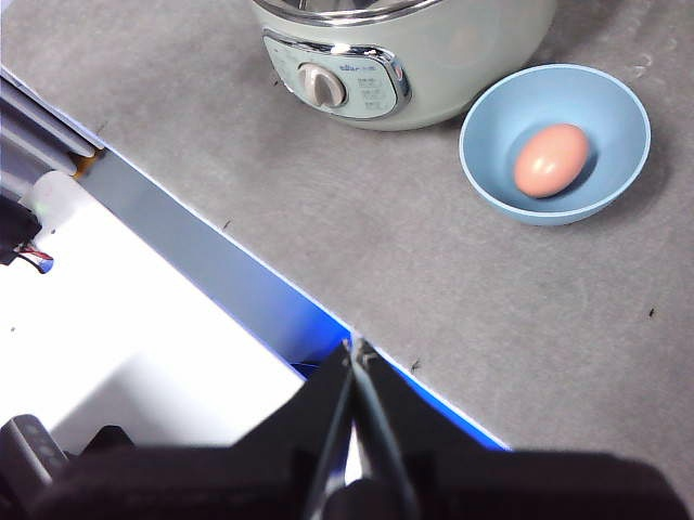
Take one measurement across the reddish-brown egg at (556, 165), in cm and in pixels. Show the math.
True size ≈ 4.3 cm
Edges: (529, 138), (572, 181)
Size in pixels = √((572 − 529)² + (181 − 138)²) = 61 px
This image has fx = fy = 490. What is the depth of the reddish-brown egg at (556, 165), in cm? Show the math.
Depth = focal length × true size ÷ size in pixels = 490 × 4.3 ÷ 61 = 34.5 cm
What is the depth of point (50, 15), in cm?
65.2
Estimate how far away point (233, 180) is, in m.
0.468
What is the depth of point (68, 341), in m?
0.455
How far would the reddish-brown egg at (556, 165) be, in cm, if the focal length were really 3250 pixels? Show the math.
Depth = focal length × true size ÷ size in pixels = 3250 × 4.3 ÷ 61 = 229.1 cm
